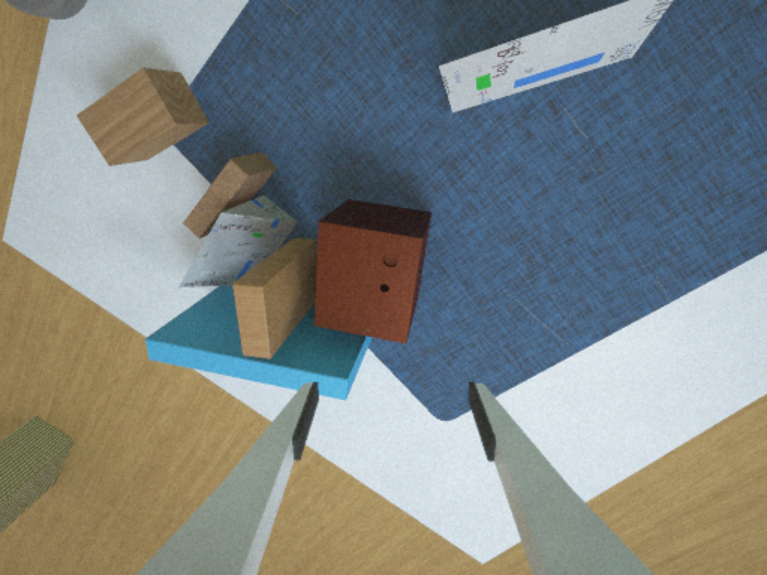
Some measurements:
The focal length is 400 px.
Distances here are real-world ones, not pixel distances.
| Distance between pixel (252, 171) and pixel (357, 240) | 4.2 inches |
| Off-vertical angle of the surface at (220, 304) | 0° |
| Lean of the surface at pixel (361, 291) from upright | 90° |
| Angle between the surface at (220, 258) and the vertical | 28° |
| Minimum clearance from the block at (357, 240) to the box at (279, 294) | 0.9 inches |
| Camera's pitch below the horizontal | 64° |
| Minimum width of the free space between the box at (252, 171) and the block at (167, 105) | 1.9 inches |
